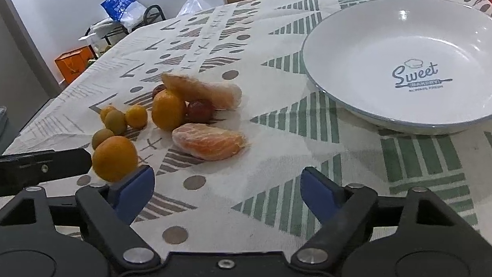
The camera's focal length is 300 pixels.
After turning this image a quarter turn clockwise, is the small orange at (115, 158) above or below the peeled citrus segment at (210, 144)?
Above.
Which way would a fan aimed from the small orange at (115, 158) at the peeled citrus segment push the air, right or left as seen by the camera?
Right.
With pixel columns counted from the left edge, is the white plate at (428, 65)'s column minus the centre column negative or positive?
Positive.
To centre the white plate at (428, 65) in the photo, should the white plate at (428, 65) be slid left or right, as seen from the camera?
Left.
